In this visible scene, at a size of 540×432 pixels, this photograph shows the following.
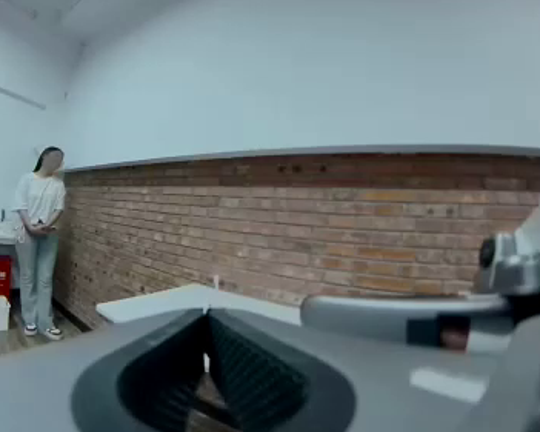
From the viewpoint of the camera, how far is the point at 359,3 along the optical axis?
0.876m

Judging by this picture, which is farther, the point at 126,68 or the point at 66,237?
the point at 66,237

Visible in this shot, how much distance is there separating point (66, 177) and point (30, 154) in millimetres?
497

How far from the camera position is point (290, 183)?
106.0cm

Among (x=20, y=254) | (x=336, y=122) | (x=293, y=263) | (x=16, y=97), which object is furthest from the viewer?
(x=16, y=97)

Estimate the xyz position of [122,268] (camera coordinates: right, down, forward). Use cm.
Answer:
(-96.5, 38.0, 133.3)

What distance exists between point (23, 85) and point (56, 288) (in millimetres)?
2201

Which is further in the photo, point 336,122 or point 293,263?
point 293,263

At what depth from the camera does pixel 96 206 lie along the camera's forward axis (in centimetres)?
150.3

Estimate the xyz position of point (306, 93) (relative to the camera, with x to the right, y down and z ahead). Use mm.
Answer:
(177, -510, 930)

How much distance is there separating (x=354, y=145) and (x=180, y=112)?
897 millimetres

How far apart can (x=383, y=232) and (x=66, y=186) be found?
8.492ft

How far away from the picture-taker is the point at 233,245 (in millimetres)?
1112

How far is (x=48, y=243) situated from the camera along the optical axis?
1262 millimetres

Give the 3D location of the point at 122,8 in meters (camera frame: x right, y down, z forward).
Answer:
(-1.283, -2.051, 1.420)

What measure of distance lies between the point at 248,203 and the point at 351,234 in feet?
1.546

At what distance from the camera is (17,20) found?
94.3cm

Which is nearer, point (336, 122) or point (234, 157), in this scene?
point (336, 122)

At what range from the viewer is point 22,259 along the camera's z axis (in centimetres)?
111.3

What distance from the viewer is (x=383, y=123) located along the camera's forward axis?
0.832 m

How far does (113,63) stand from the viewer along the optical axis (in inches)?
57.43

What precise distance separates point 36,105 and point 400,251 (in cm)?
317.7

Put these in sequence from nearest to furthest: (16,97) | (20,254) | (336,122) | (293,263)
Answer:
(336,122) → (293,263) → (20,254) → (16,97)
